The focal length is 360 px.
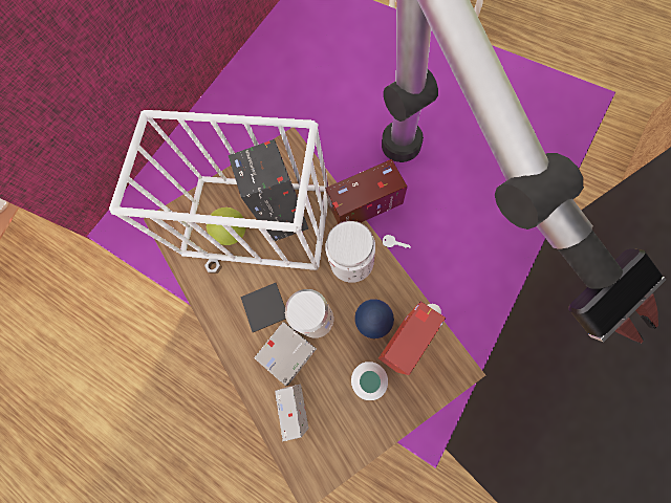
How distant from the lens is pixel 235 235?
1.782ft

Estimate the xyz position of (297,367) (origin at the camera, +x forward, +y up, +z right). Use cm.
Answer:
(61.3, -19.6, -6.5)

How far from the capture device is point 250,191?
1.714 ft

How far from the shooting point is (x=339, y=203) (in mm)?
642

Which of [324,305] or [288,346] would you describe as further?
[288,346]

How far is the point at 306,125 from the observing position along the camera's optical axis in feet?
1.730

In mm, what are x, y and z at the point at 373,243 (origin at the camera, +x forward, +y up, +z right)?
(577, 13, 61)

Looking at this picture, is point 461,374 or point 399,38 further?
point 461,374

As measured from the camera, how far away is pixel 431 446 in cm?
58.7

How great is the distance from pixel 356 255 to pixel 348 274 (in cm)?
5.0

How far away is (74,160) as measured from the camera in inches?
27.84

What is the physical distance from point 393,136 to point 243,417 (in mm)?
1061

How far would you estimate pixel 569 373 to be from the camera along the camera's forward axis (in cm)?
70.6

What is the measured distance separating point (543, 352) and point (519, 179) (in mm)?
628

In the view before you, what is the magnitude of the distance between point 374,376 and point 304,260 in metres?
0.266

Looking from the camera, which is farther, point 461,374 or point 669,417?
point 461,374

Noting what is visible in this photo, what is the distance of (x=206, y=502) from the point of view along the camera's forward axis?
1187 millimetres

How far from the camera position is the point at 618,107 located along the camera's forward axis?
1.509m

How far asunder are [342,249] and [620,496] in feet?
1.568

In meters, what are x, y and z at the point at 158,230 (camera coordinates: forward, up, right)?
(0.736, 0.044, -0.358)

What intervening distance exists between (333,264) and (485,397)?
0.757 m
